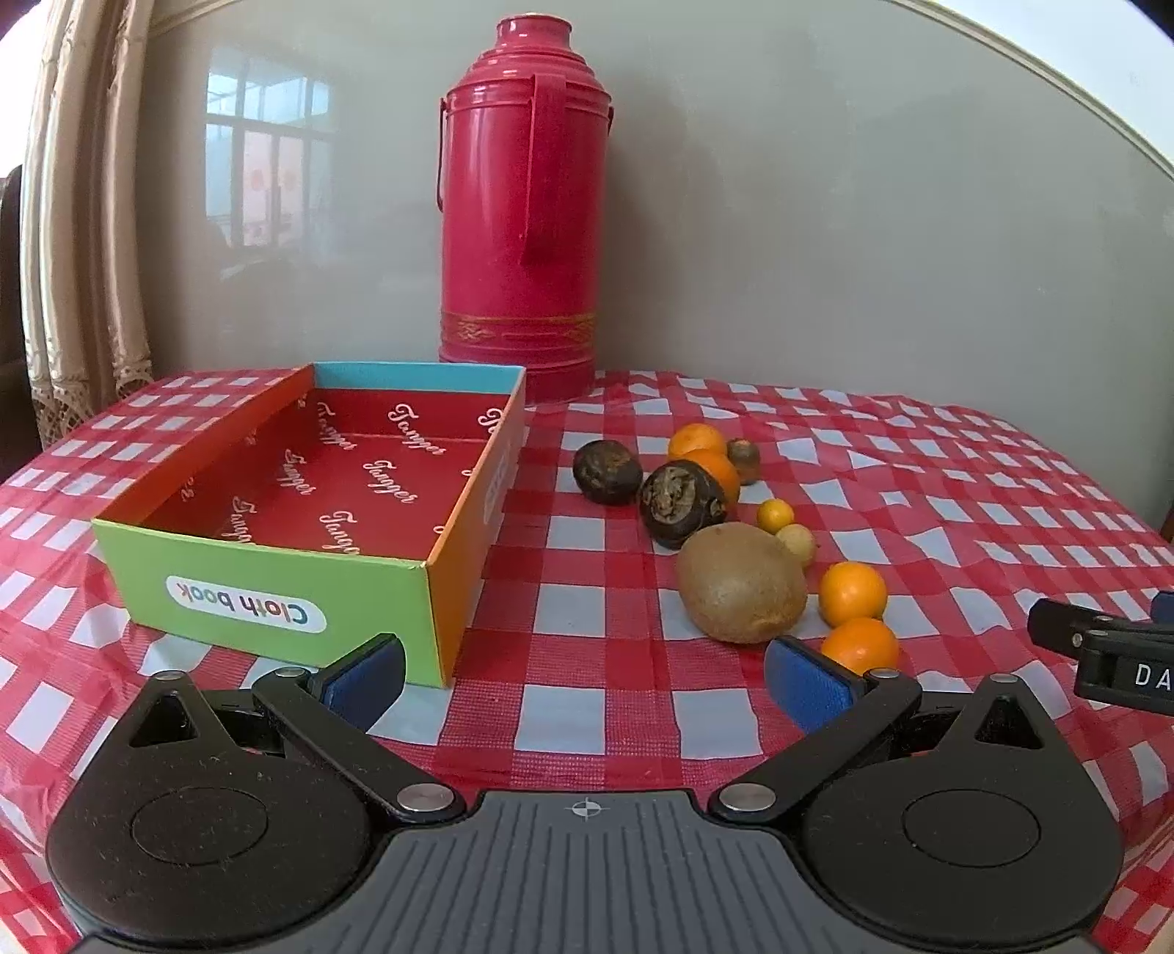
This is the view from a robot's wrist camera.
the cloth @ (588, 680)–the box @ (336, 511) distance: 17.7 centimeters.
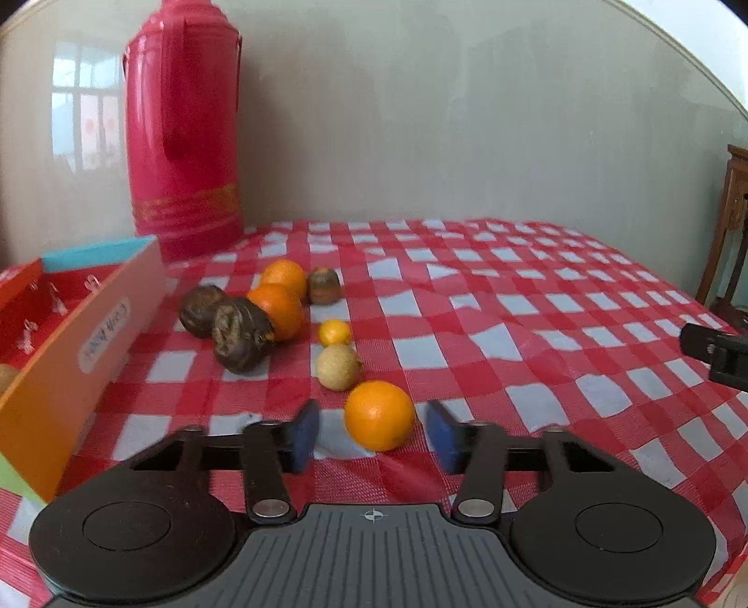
the orange @ (380, 412)–the brown kiwi-like fruit @ (242, 328) distance: 9.1 centimeters.
